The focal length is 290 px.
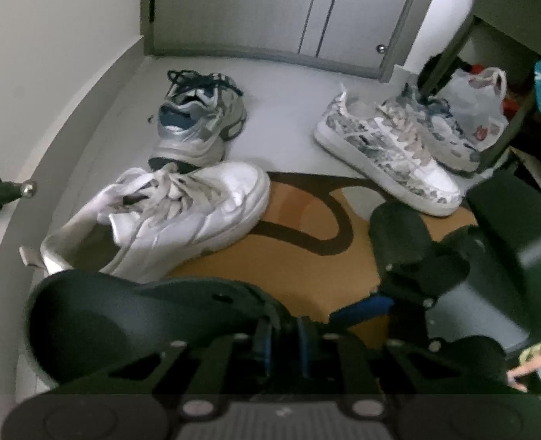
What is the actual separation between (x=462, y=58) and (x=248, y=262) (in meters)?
0.96

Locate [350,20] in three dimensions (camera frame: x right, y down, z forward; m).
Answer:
(0.220, -0.591, 0.681)

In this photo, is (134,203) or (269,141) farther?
(269,141)

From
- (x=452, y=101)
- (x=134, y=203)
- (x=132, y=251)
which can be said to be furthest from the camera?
(x=452, y=101)

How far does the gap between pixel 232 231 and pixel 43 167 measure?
275 millimetres

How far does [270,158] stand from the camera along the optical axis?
17.94 inches

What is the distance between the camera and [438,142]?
0.54m

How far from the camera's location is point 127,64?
548mm

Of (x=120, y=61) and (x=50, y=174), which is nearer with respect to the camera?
(x=50, y=174)

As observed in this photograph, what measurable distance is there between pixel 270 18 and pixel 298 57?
5.98 inches

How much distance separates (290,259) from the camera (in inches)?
13.44

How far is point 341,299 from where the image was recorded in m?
0.32

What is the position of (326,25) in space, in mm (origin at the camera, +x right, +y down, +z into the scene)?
(152, -572, 701)

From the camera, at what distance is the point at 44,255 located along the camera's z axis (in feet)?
0.59

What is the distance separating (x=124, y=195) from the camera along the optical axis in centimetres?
25.0

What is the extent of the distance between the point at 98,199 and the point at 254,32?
2.368ft

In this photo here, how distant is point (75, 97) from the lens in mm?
359

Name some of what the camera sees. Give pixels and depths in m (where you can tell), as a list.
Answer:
- orange mat (298,252): 0.350 m
- black slipper (137,322)
- white sneaker (177,217): 0.241 m
